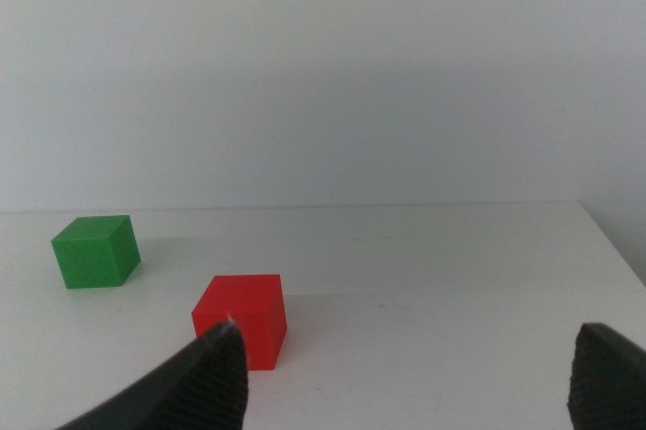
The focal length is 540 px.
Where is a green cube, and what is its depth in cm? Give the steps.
Pixel: (97, 252)
Endpoints: (94, 216), (98, 286)
Size in the image = √((98 − 94)² + (286 − 216)²) = 70 px
Physical size ≈ 7.0 cm
Distance = focal length × physical size ÷ size in the image = 540 × 7.0 ÷ 70 = 54.0 cm
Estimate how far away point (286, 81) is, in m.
0.619
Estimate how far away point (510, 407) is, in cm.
35.7
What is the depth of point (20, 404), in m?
0.355
